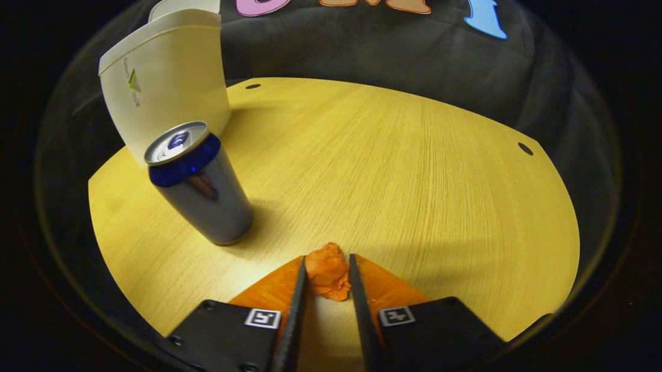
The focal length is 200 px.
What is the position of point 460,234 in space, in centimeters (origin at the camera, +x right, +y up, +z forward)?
(14.3, -5.9, 17.9)

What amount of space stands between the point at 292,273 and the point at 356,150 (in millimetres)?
222

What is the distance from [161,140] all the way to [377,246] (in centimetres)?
20.8

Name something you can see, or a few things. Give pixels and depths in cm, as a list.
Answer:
- light wooden worktop (400, 156): 27.9 cm

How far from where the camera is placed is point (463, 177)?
251 millimetres

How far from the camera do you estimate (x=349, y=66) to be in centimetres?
57.6

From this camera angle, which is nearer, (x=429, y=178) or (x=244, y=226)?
(x=244, y=226)

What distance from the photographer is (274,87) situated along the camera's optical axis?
557mm

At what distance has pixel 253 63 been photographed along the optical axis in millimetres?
637

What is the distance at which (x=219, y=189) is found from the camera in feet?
0.418

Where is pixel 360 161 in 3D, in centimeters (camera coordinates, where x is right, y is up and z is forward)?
(4.0, 3.9, 26.8)

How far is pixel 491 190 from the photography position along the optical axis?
234 mm

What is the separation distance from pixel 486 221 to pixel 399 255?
13.8 cm

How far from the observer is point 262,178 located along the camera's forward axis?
238mm

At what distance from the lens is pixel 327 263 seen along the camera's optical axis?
0.129 metres

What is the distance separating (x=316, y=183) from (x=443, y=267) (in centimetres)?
17.4

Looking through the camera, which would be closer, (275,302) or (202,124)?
(275,302)

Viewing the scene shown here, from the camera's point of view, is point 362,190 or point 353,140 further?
point 353,140
